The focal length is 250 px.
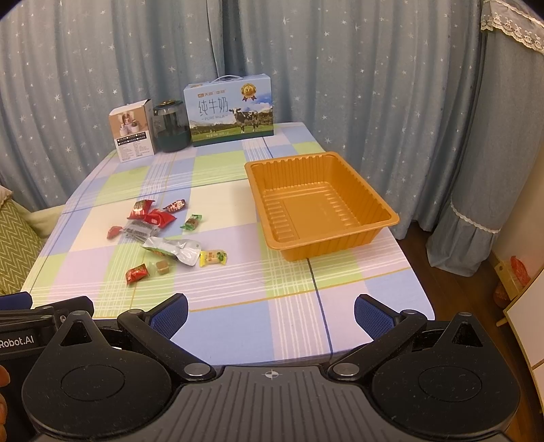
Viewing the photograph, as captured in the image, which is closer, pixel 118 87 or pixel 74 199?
pixel 74 199

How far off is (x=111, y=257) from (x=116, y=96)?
753 mm

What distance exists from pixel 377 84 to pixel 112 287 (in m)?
1.207

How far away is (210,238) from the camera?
453 mm

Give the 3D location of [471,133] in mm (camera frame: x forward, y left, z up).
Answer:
(910, -1002, 514)

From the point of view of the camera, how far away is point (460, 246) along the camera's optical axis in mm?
1119

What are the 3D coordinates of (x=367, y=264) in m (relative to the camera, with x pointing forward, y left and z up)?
(0.389, -0.153, -0.046)

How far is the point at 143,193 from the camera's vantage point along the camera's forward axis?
1.922 ft

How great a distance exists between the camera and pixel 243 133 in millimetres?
782

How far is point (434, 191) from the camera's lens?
1284mm

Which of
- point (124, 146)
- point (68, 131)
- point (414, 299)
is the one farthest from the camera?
point (68, 131)

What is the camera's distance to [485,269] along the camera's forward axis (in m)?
1.220

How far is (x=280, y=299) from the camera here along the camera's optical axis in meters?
0.353

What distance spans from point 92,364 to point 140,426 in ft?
0.086

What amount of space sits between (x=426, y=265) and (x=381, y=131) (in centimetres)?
81.4

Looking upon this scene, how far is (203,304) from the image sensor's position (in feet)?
1.149

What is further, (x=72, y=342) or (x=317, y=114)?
(x=317, y=114)

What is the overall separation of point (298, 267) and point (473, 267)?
4.508 ft

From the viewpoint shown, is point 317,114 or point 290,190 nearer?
point 290,190

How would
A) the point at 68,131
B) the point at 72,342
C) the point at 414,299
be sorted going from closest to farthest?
the point at 72,342
the point at 414,299
the point at 68,131

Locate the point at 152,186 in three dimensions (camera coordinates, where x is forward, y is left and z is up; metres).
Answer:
(0.608, 0.313, 0.128)

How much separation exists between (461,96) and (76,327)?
149.6cm

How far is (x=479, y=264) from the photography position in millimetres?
1127
